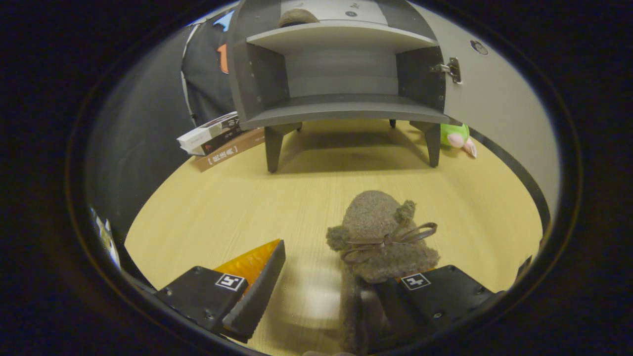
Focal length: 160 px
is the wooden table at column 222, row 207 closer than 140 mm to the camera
Nope
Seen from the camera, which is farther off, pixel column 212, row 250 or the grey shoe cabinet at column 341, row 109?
The grey shoe cabinet at column 341, row 109
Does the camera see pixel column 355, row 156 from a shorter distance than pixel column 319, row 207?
Nope
